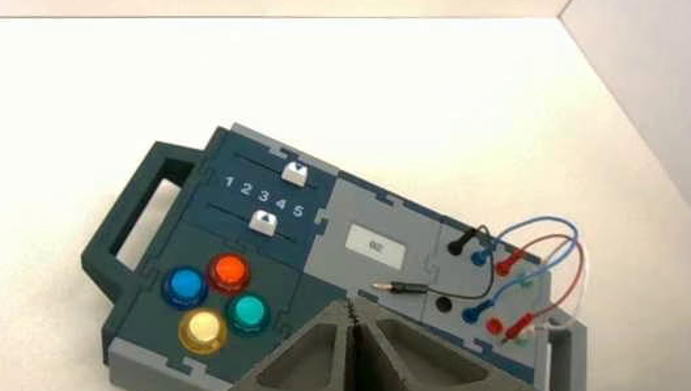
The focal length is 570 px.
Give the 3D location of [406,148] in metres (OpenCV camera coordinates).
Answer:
(0.068, -0.053, 0.655)

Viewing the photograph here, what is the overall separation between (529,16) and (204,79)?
539mm

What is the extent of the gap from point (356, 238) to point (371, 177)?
157mm

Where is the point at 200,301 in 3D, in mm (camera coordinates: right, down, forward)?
(-101, 74, 389)

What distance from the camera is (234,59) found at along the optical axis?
0.65 m

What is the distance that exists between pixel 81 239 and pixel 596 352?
506 millimetres

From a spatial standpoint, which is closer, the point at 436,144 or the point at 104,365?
the point at 104,365

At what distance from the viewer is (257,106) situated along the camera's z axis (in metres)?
0.61

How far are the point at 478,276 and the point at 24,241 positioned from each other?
38.2 cm

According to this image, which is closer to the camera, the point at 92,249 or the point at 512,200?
the point at 92,249

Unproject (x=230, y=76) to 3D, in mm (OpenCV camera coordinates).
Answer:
(-127, -132, 629)

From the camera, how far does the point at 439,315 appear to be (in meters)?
0.46

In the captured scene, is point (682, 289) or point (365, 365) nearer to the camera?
point (365, 365)

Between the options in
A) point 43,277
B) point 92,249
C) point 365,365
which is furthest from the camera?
point 43,277

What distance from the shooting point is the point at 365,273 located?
45.3 cm

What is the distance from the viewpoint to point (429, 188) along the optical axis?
2.070 ft

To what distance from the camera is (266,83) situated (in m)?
0.64

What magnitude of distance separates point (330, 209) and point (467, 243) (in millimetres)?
129

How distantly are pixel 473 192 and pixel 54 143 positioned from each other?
1.433 ft

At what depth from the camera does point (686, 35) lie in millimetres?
757

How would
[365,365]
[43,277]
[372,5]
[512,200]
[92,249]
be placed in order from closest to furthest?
1. [365,365]
2. [92,249]
3. [43,277]
4. [512,200]
5. [372,5]

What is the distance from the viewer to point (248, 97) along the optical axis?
619mm

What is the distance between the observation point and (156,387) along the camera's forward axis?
1.251ft
